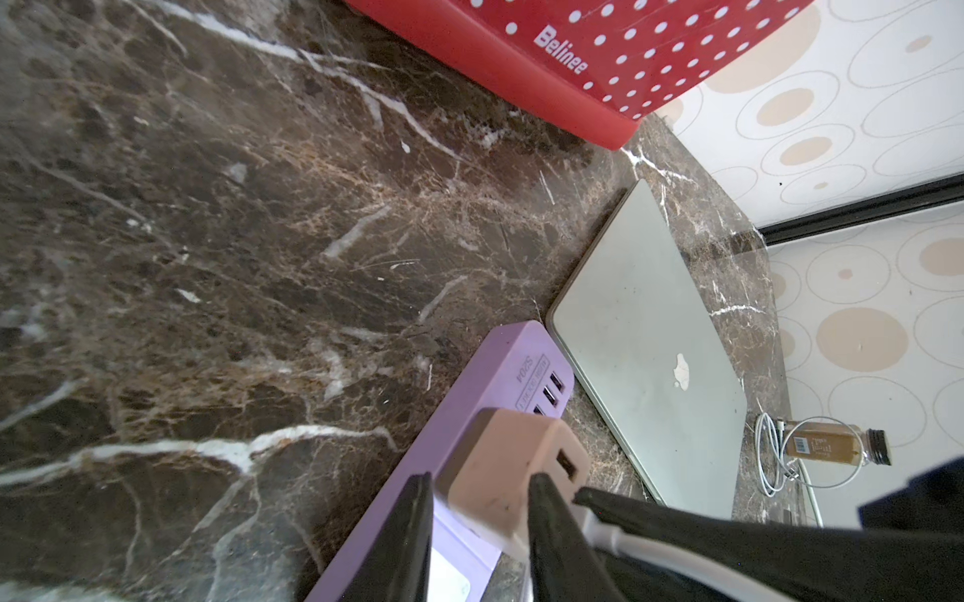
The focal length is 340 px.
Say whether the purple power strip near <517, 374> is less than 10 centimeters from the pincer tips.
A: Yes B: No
A
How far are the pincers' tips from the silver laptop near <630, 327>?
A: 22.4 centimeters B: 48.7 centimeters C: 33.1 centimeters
A
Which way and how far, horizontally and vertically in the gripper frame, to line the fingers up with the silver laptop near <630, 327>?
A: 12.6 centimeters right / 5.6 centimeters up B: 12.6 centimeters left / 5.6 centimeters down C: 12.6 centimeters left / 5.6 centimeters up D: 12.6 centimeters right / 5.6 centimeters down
D
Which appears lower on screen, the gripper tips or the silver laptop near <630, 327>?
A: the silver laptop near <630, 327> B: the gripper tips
B
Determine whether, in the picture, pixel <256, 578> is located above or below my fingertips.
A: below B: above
A
